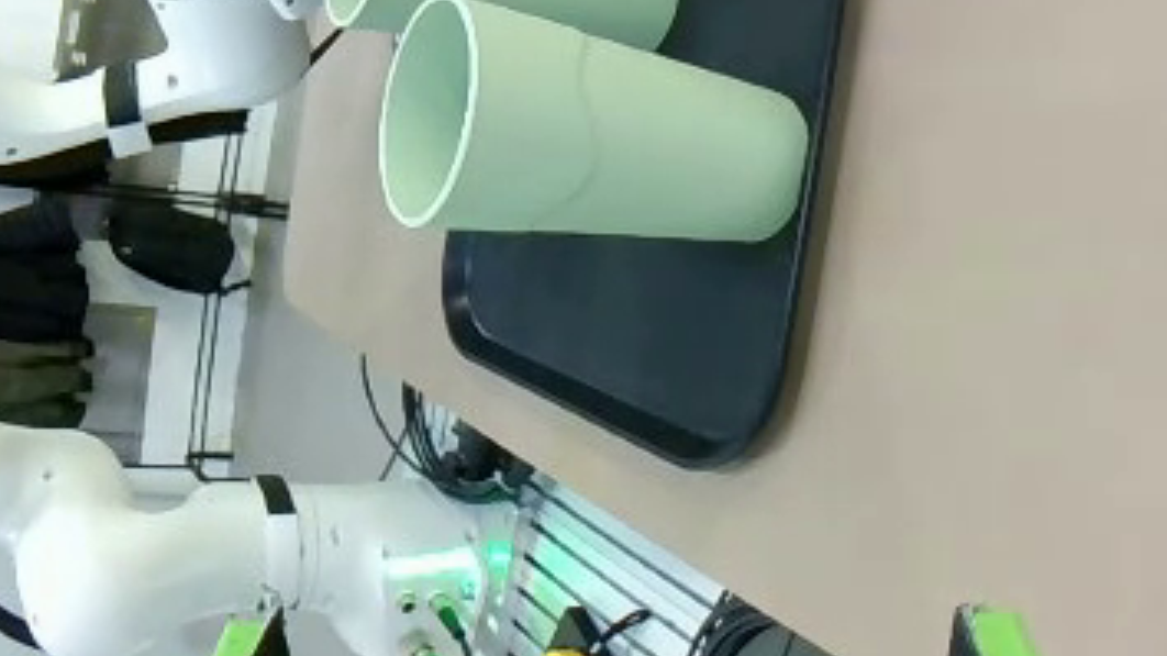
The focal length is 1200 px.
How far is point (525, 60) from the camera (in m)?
0.405
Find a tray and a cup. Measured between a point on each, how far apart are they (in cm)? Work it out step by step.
Tray: pixel (657, 337), depth ≈ 56.9 cm
Cup: pixel (525, 123), depth ≈ 40.5 cm
Offset across the image ≈ 9.5 cm
Depth offset = 56.9 − 40.5 = 16.4 cm
Distance = √(offset across the image² + depth offset²) = √(9.5² + 16.4²) = 19.0 cm
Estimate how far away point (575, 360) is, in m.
0.632
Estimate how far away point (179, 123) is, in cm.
80.0
